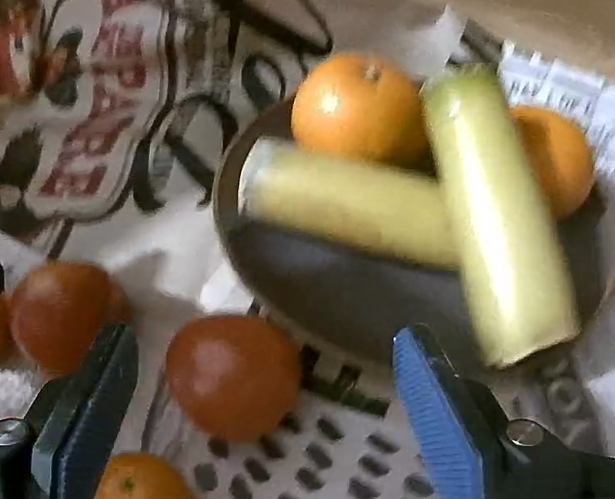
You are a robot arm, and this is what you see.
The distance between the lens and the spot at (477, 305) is 0.17 m.
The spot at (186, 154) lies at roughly 0.27 m from the camera.
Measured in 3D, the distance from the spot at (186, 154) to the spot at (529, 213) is 0.18 m.
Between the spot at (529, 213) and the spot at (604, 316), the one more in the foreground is the spot at (529, 213).
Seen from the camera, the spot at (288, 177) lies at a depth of 0.20 m.
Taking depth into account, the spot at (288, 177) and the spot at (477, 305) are 0.09 m apart.
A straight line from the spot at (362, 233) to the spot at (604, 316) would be 0.12 m long.
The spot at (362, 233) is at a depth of 0.20 m.
